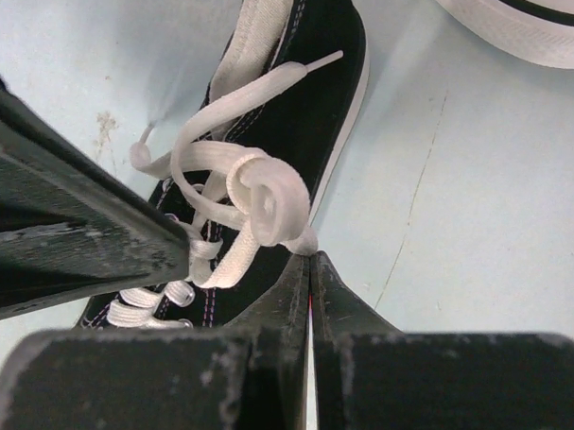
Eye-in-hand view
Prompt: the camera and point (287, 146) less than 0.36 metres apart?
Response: Yes.

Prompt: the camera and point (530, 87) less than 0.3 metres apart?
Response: Yes.

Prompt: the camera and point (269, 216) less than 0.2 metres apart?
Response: Yes.

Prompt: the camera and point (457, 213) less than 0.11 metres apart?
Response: No.

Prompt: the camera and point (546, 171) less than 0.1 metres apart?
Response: No.

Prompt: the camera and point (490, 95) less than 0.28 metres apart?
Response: Yes.

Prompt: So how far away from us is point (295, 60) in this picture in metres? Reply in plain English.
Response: About 0.151 metres from the camera.

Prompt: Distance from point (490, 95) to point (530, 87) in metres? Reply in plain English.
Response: Best guess: 0.018 metres.

